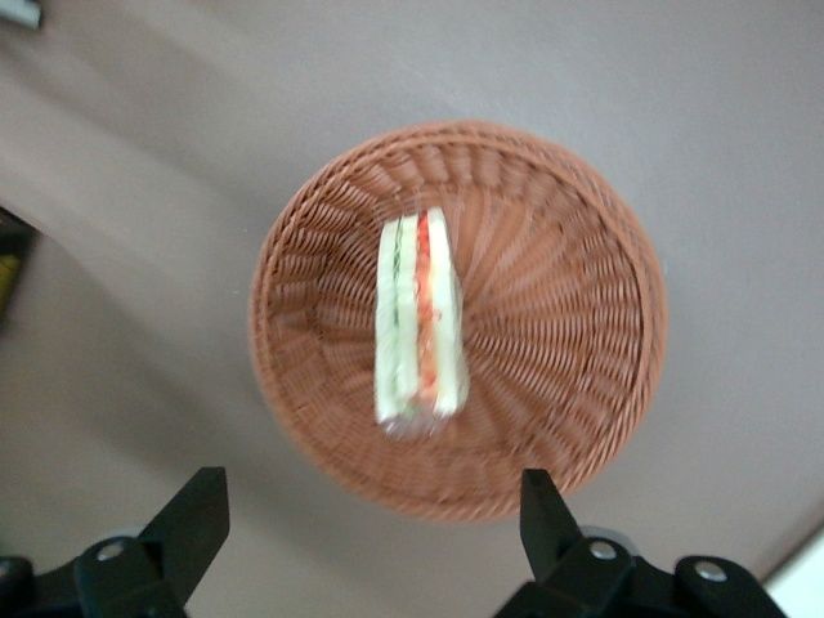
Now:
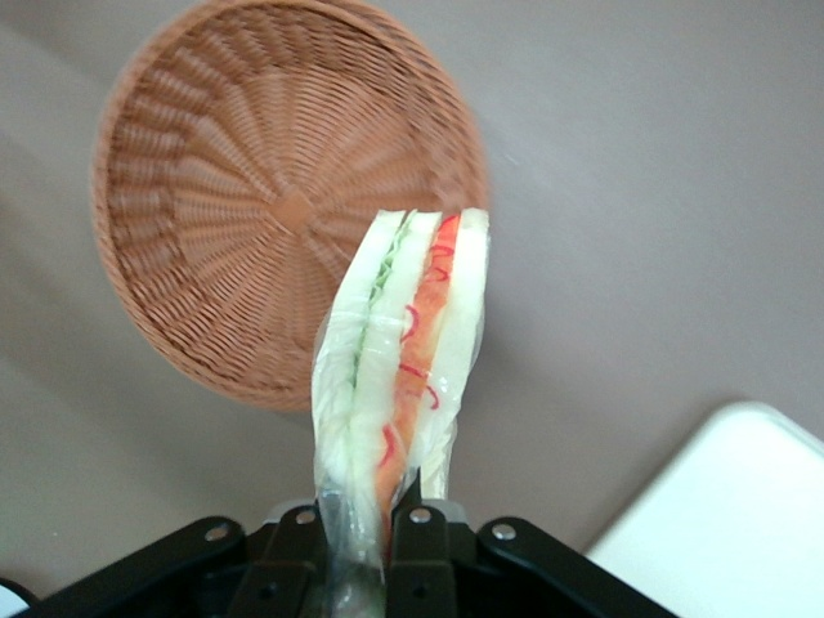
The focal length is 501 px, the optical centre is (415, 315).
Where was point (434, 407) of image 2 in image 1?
moved
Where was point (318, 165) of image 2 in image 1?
[471, 280]
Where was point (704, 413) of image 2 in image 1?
out of view
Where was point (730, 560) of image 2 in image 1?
out of view
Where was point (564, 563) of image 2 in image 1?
on the gripper
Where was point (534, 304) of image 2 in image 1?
[681, 400]
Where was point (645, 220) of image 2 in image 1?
[795, 320]
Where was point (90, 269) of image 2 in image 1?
[225, 379]
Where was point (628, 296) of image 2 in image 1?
[775, 390]
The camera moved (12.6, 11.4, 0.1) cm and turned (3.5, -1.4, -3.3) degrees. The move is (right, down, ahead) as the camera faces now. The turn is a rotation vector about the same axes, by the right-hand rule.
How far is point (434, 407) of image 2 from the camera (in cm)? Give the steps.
Match in image 1: it moved, so can't triangulate
Estimated depth: about 14.9 cm
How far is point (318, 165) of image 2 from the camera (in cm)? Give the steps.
Match in image 1: (471, 280)
Lens distortion: small
Without the rotation = (471, 280) rotated by (-3.5, 1.4, 3.3) degrees = (484, 314)
Shift in x = 484 - 318 = 166 px
Pixels from centre = 484 - 415 = 69 px
Depth = (focal length * move right - pixels from centre * move ahead) / shift = (501 * 12.6 - 69 * 0.1) / 166 = (6312.6 - 6.9) / 166 = 6305.7 / 166 = 38.0 cm
